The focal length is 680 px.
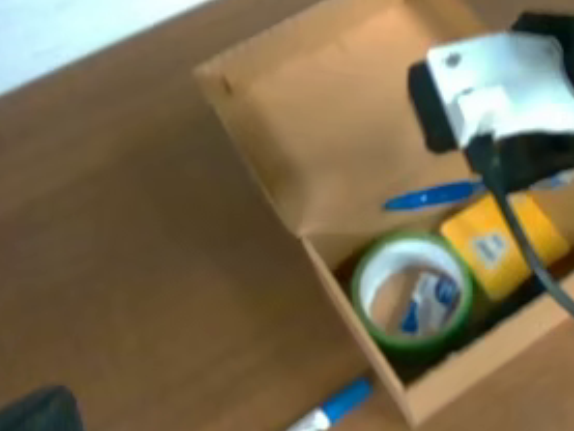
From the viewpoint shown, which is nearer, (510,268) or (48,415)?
(48,415)

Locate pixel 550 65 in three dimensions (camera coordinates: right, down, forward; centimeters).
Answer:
(12.8, -7.3, 30.8)

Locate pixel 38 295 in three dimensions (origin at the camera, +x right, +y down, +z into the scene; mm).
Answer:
(-209, 67, 635)

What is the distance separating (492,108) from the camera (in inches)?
11.50

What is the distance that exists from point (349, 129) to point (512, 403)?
0.784 ft

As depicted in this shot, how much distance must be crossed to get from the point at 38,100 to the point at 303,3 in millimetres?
292

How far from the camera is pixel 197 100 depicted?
70.1cm

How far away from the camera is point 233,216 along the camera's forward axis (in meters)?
0.625

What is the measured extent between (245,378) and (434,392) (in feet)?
0.529

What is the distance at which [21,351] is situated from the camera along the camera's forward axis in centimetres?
61.2

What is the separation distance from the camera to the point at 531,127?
11.73 inches

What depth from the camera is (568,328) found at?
1.646 feet

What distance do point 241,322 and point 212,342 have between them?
0.090 feet

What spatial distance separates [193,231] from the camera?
628 millimetres

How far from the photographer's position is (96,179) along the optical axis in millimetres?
682

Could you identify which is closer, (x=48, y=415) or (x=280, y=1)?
(x=48, y=415)

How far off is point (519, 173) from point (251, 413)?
0.987ft

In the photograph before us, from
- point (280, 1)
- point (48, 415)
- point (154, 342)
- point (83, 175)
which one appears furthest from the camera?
point (280, 1)

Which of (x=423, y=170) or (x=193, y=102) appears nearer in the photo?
(x=423, y=170)

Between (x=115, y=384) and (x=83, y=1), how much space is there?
0.381 m

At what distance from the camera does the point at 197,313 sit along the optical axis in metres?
0.589

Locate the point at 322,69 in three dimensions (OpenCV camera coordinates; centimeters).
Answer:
(2.9, -11.5, 52.9)

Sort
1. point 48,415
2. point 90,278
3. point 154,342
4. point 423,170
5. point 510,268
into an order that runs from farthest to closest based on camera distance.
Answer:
1. point 90,278
2. point 154,342
3. point 510,268
4. point 423,170
5. point 48,415
